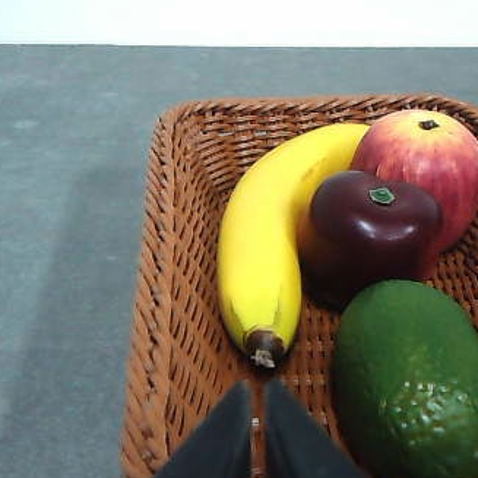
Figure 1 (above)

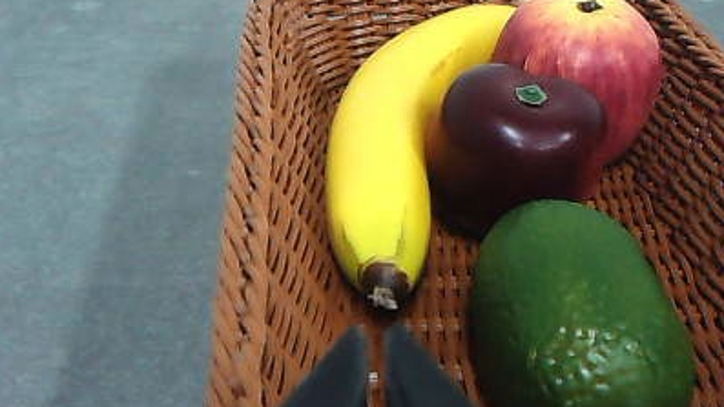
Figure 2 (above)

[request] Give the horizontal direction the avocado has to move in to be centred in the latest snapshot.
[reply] left
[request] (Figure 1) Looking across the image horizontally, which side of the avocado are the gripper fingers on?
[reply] left
